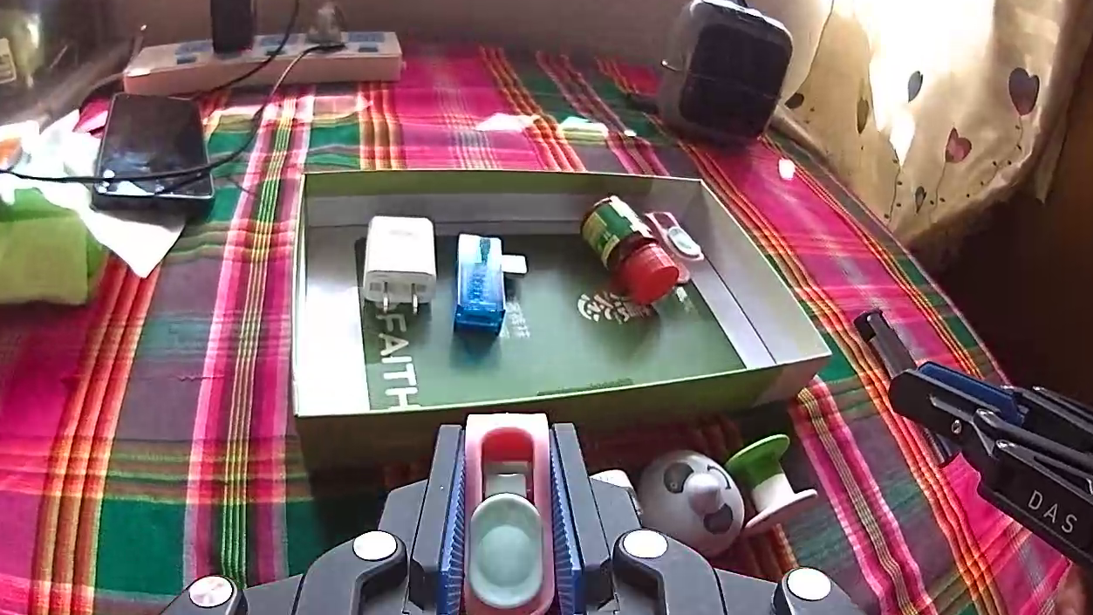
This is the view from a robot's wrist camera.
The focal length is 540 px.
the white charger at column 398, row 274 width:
1.3 inches
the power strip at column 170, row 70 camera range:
14.3 inches
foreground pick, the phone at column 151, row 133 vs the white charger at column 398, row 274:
the white charger
